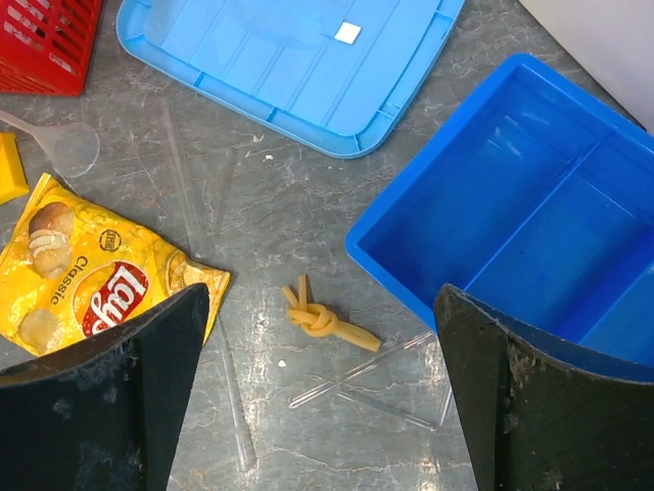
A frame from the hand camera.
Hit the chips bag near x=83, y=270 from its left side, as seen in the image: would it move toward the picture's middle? yes
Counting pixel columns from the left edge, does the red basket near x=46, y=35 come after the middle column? no
